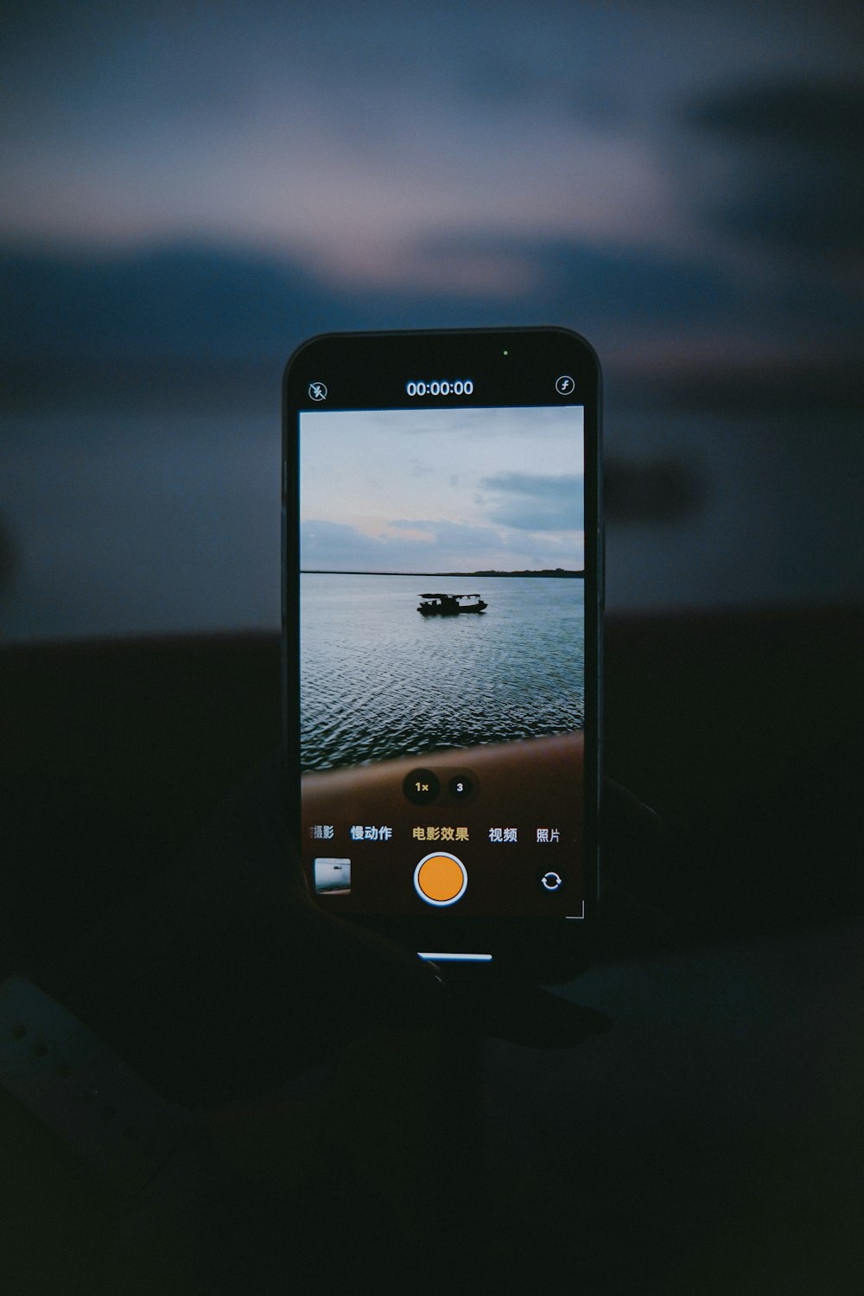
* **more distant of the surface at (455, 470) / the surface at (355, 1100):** the surface at (355, 1100)
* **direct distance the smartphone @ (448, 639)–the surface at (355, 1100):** 0.157 meters
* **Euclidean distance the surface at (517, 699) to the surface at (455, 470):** 0.054 meters
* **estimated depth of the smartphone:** 0.220 meters
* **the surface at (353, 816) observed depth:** 0.211 meters
